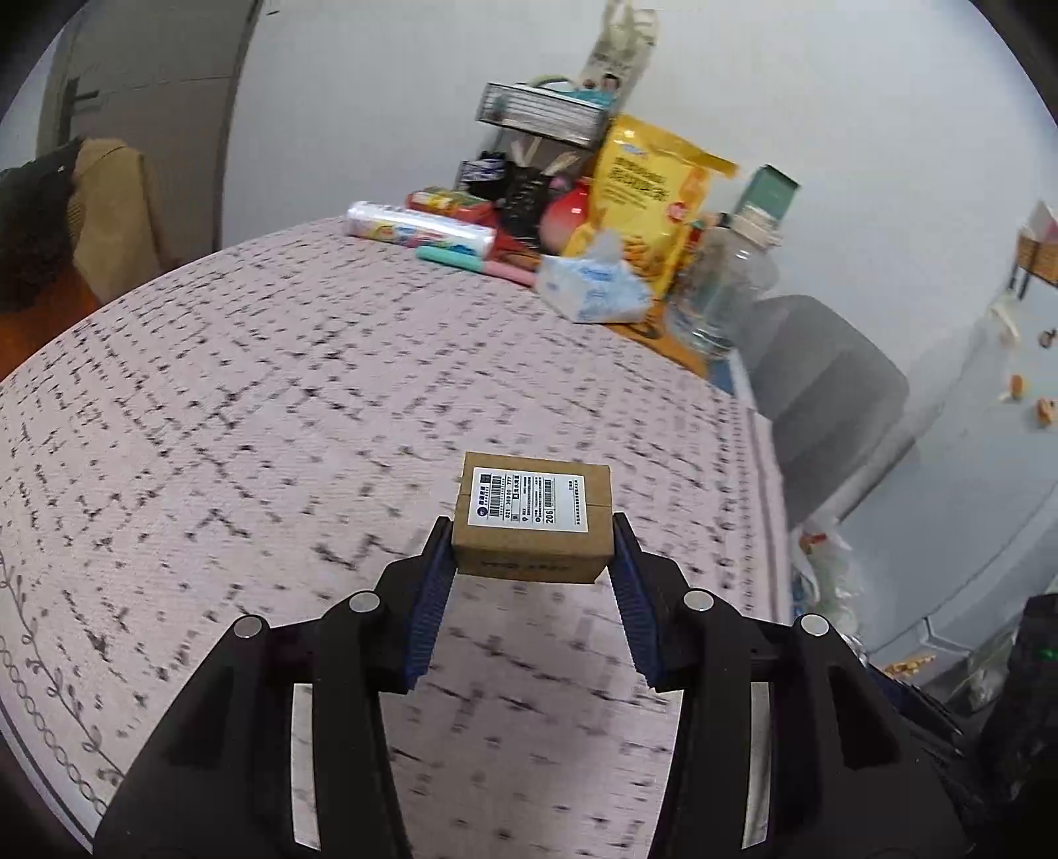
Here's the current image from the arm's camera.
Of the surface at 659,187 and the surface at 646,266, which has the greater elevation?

The surface at 659,187.

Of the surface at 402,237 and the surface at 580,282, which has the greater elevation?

The surface at 580,282.

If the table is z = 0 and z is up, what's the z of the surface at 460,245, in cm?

Approximately 2.4cm.

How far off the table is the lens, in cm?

Approximately 19.3cm.

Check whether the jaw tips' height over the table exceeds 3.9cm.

Yes.

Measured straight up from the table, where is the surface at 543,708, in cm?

Approximately 0.0cm.

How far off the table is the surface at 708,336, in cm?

Approximately 3.2cm.

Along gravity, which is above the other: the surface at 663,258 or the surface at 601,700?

The surface at 663,258.

